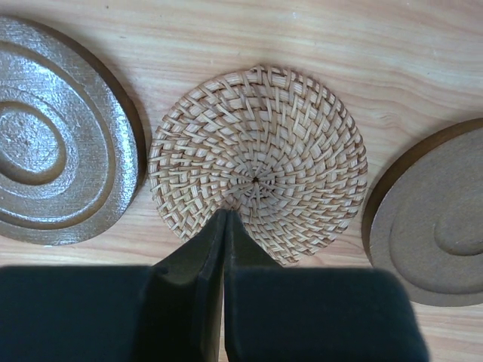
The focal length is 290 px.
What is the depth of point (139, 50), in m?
0.124
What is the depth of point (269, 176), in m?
0.142
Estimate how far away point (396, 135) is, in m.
0.137
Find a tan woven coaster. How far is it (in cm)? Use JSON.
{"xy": [260, 142], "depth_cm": 13.6}
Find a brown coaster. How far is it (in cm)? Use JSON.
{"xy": [423, 229], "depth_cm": 15.1}
